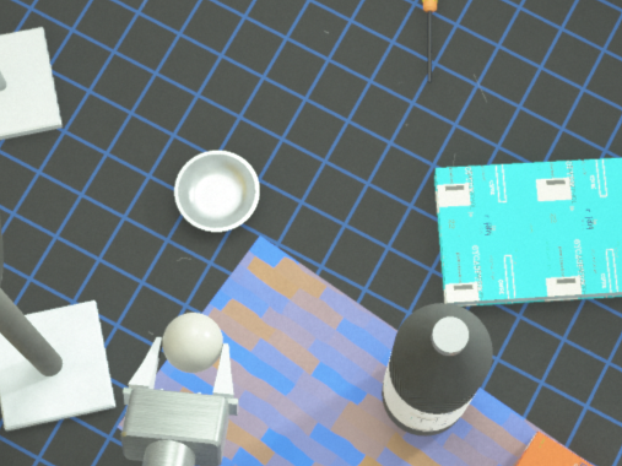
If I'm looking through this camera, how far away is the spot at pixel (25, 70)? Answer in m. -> 1.6 m.
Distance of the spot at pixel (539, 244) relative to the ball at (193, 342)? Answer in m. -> Somewhere around 0.4 m.
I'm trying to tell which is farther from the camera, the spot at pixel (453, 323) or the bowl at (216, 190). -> My answer is the bowl at (216, 190).
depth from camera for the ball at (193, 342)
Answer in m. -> Roughly 1.4 m.
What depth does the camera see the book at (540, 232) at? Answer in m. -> About 1.6 m from the camera.
